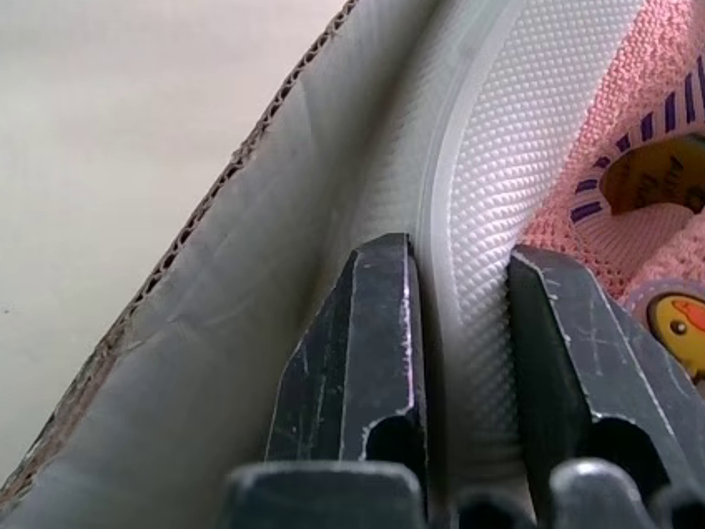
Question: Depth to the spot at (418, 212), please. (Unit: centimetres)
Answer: 8.7

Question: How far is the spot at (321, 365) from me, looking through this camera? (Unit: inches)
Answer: 2.7

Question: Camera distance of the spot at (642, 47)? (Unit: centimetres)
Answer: 11.2

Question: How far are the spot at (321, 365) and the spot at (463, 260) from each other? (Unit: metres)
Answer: 0.026

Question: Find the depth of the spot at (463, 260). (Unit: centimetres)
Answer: 8.4

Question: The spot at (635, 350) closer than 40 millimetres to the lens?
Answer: no

